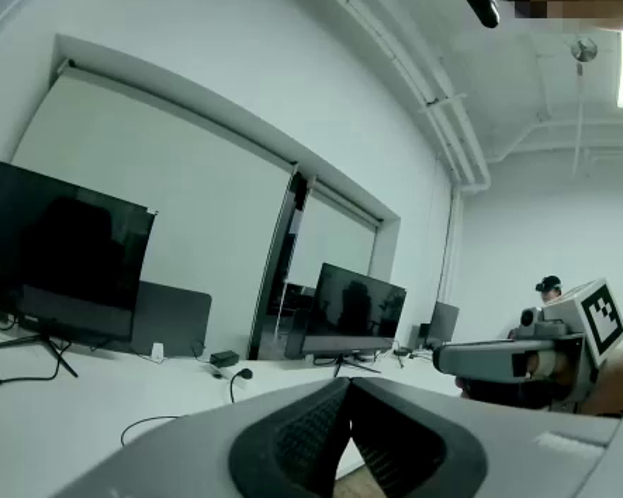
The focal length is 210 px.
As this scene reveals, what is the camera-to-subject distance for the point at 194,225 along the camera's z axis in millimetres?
896

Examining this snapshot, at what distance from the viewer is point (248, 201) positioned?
1042 millimetres

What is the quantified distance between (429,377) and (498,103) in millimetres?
2893

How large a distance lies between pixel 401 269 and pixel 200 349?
1423mm

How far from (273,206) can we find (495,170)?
9.680 feet

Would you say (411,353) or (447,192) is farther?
(447,192)

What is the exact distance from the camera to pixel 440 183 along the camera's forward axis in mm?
2161

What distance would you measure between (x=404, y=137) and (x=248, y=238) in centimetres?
159.6

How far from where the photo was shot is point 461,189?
2.328 metres

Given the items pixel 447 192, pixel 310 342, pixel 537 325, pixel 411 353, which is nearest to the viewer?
pixel 537 325

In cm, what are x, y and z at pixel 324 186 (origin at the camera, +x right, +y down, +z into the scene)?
(7.4, -40.2, 134.6)

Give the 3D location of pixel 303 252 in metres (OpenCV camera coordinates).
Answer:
(-0.051, 0.020, 1.278)

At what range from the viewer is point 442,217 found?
2.170 metres

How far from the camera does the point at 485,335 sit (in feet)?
5.609

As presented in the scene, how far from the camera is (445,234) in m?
2.212

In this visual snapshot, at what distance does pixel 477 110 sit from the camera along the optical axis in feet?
5.979

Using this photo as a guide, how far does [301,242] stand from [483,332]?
2197 millimetres

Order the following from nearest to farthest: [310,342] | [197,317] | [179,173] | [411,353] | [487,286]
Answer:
1. [197,317]
2. [310,342]
3. [179,173]
4. [411,353]
5. [487,286]

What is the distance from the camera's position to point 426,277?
1.894 m

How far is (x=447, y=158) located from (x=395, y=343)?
2.131 metres

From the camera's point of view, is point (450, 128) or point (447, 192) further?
point (447, 192)

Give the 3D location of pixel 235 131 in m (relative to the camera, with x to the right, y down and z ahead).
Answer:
(-0.393, -0.592, 1.016)

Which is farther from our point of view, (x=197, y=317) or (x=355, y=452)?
(x=197, y=317)
